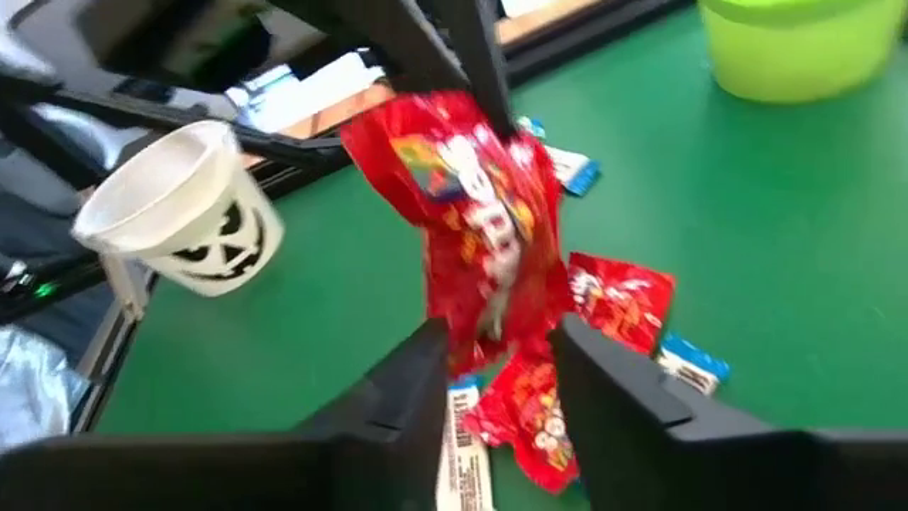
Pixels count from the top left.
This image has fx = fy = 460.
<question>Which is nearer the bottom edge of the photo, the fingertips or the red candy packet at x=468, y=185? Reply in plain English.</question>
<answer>The fingertips are closer to the bottom edge than the red candy packet at x=468, y=185.</answer>
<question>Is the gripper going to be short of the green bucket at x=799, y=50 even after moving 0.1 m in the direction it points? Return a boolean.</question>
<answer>true</answer>
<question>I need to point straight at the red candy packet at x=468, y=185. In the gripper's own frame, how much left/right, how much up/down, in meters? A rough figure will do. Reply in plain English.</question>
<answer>To line the gripper up with the red candy packet at x=468, y=185 in its own frame, it should move 0.01 m to the left and 0.03 m up.</answer>
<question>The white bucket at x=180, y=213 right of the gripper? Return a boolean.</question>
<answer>false</answer>
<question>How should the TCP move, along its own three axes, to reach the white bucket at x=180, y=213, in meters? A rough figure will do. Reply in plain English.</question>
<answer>The TCP reaches the white bucket at x=180, y=213 after a tool-frame translation of 0.24 m to the left, 0.04 m down and 0.27 m forward.</answer>
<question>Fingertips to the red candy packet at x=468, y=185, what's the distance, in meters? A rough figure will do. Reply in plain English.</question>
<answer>From the end effector fingertips to the red candy packet at x=468, y=185 it is 0.04 m.</answer>
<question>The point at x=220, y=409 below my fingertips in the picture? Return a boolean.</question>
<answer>True.</answer>
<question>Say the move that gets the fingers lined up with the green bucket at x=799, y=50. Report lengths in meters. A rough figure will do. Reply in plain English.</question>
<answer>The horizontal and vertical correction to target the green bucket at x=799, y=50 is 0.21 m to the right and 0.08 m up.</answer>
